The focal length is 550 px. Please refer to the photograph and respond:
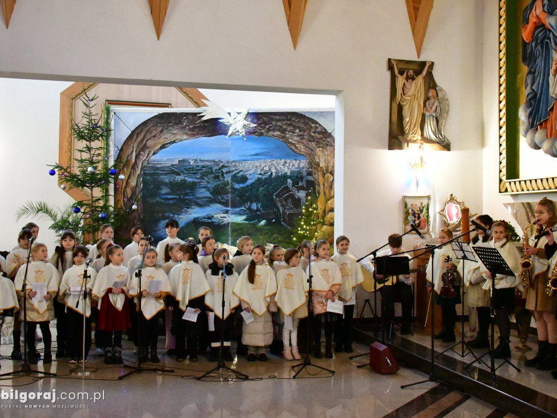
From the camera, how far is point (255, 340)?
7.15m

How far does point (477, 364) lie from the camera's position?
248 inches

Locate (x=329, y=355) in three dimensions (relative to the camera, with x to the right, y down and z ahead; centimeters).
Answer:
(69, 199, 739)

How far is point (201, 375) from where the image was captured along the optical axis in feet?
21.0

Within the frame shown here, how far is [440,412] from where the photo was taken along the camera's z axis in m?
5.27

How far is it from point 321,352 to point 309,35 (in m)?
5.17

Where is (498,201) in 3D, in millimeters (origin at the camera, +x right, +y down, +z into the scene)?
(3665, -128, 9080)

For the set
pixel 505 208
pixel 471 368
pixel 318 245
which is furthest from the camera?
pixel 505 208

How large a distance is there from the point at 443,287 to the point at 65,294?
4.99 metres

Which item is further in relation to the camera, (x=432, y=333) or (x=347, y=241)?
(x=347, y=241)

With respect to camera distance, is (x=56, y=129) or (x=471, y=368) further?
(x=56, y=129)

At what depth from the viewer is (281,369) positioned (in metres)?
6.75

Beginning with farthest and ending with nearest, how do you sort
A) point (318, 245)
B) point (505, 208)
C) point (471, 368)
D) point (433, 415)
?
point (505, 208), point (318, 245), point (471, 368), point (433, 415)

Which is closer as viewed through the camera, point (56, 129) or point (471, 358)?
point (471, 358)

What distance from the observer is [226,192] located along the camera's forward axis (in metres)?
13.0

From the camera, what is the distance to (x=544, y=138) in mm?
7982

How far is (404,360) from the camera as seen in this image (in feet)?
23.2

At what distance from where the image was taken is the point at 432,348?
235 inches

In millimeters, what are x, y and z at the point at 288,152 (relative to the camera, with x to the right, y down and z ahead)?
(251, -1363, 13117)

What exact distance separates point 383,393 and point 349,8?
21.2 ft

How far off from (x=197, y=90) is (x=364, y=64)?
5073 mm

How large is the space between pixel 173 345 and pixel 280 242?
5.72m

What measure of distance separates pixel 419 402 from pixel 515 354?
2.13 meters
